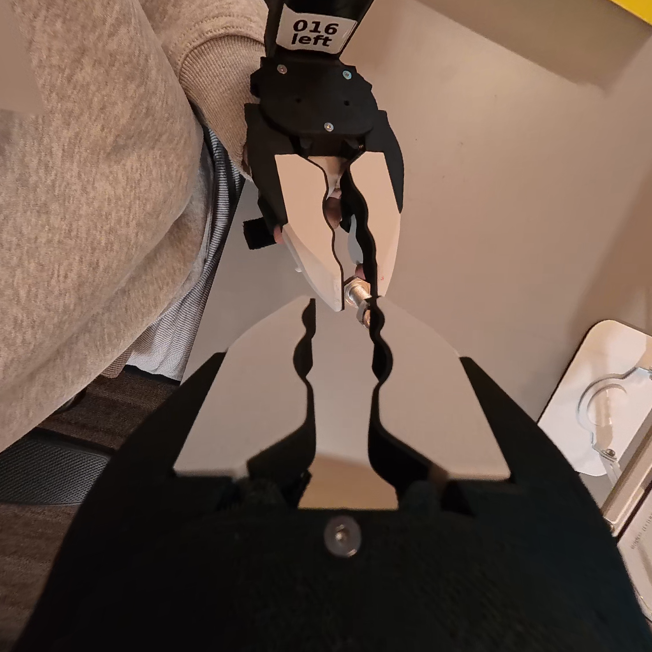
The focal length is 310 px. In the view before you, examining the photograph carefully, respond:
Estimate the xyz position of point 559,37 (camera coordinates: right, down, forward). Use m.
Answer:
(0.251, -0.309, 0.312)

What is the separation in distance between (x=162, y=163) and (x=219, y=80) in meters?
0.076

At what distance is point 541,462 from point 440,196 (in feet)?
1.138

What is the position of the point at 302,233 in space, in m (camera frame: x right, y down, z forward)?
(-0.012, -0.051, 0.172)

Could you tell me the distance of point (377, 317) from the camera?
0.121m

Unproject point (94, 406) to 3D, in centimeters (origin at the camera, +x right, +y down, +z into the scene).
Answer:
(-80.6, 28.0, 116.6)

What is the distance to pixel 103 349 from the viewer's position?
0.877 ft

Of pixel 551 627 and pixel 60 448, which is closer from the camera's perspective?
pixel 551 627

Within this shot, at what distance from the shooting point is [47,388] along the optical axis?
232 millimetres

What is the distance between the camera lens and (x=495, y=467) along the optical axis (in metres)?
0.064

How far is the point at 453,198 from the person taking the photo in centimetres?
35.1

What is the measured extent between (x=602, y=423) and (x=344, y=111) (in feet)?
1.773

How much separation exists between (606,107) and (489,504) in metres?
0.493

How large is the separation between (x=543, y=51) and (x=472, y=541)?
473mm

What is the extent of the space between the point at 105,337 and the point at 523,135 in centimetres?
46.7

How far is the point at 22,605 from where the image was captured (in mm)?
1350

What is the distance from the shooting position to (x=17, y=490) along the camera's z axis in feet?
1.174

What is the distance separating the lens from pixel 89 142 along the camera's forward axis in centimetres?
19.3

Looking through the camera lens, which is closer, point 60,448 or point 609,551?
point 609,551

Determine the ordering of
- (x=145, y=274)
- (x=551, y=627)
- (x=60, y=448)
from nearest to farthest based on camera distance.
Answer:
(x=551, y=627)
(x=145, y=274)
(x=60, y=448)

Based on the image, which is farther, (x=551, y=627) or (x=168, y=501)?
(x=168, y=501)

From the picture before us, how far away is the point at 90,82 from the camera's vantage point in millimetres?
180

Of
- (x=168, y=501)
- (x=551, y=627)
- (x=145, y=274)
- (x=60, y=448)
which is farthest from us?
(x=60, y=448)
